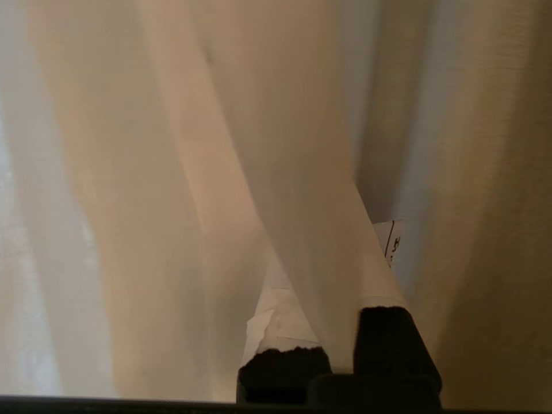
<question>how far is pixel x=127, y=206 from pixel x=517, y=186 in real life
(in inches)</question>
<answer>Roughly 6.7 inches.</answer>
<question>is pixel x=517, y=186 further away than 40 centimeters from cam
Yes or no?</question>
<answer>no</answer>
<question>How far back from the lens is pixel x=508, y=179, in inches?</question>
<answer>Roughly 6.0 inches from the viewpoint.</answer>
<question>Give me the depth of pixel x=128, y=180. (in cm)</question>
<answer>Close to 16.8 centimeters.</answer>
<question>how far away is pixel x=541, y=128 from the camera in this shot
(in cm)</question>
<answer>Estimated at 14.1 centimeters.</answer>
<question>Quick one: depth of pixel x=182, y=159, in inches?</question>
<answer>It's about 6.5 inches away.</answer>
